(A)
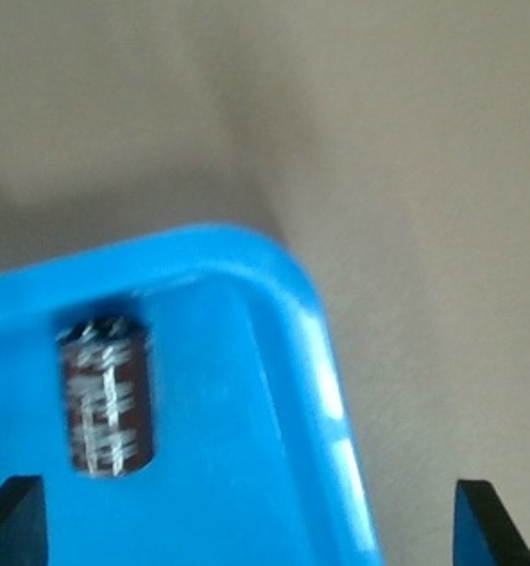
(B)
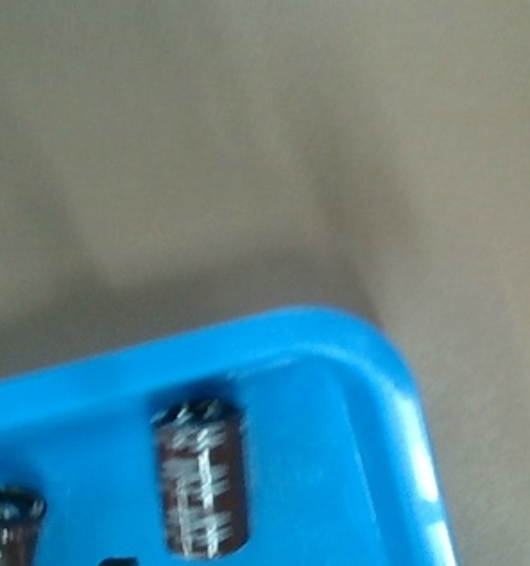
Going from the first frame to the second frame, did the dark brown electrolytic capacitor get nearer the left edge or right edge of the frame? right edge
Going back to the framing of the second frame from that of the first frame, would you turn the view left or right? left
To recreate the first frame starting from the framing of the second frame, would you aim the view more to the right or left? right
